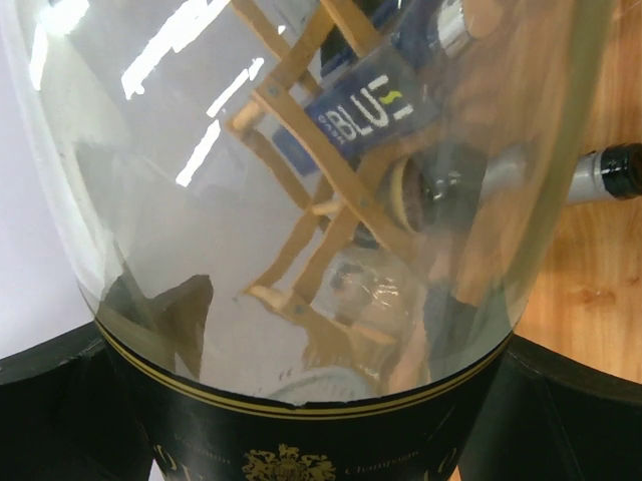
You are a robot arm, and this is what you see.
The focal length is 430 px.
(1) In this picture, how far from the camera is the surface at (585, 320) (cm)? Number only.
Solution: 33.5
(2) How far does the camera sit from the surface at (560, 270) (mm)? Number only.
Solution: 350
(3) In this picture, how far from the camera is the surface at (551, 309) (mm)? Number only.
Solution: 359
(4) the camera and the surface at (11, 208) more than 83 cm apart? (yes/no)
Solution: No.
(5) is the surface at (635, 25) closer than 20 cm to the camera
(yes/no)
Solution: No.
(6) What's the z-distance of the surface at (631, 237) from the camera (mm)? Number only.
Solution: 300
